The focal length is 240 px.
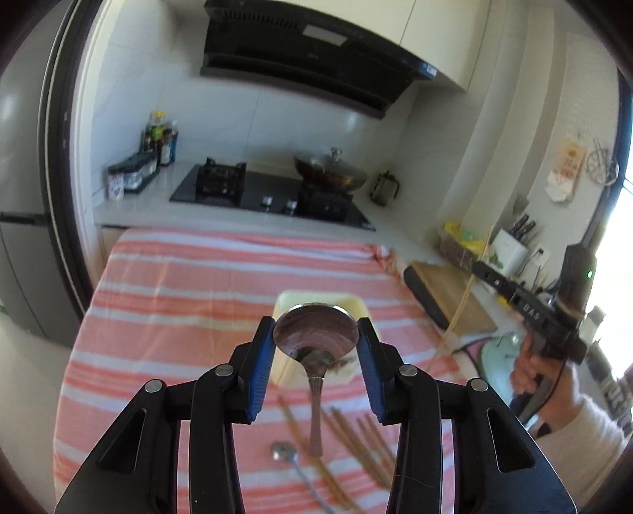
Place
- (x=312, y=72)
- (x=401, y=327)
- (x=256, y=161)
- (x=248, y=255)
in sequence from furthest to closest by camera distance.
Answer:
(x=256, y=161) → (x=312, y=72) → (x=248, y=255) → (x=401, y=327)

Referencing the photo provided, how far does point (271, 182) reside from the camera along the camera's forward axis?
1027mm

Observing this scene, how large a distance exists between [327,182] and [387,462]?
85.4 cm

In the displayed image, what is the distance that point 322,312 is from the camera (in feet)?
0.401

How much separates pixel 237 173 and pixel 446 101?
39.45 inches

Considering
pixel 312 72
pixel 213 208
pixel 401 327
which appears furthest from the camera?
pixel 312 72

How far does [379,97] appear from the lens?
0.911 m

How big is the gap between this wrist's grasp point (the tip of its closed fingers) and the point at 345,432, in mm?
331

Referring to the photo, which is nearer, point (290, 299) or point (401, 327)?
point (290, 299)

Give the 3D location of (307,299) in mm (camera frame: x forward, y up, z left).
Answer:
(419, -64, 12)

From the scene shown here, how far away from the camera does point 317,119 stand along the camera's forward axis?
3.458 feet

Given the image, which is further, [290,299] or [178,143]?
[178,143]

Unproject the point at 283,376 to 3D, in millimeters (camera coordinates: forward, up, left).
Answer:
(356, -182, 49)

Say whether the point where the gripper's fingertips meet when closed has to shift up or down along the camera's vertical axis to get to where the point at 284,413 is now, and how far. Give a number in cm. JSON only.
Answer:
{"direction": "down", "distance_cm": 21.3}

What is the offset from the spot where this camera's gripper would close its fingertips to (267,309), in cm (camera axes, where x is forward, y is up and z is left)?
(38.6, -6.9, 10.2)

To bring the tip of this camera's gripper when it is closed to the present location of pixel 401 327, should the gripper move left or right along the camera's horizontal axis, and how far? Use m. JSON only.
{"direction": "right", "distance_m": 0.228}

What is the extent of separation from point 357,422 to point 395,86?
120.6 centimetres

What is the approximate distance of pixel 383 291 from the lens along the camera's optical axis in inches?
27.71

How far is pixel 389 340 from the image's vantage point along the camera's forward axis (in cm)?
54.5

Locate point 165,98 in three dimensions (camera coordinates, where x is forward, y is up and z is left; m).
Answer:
(0.777, 0.751, 0.687)

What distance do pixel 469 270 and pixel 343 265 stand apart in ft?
1.898

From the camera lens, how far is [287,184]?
1063mm

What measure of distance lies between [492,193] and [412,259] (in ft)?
1.683

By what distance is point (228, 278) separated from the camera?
55.2cm

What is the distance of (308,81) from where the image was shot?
857 millimetres

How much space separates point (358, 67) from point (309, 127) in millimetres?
399

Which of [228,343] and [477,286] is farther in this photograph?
[477,286]
